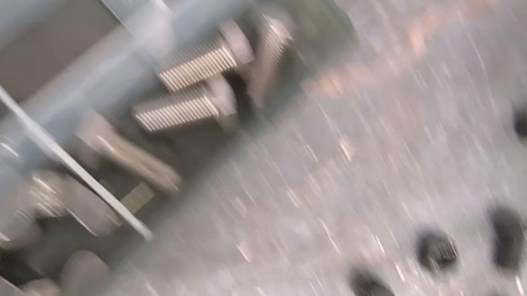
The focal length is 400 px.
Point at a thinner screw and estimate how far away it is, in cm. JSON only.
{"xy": [203, 102], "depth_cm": 21.2}
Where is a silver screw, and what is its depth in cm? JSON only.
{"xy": [222, 55], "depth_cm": 21.7}
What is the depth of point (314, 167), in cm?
24.5
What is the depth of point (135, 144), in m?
0.219
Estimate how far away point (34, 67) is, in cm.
21.4
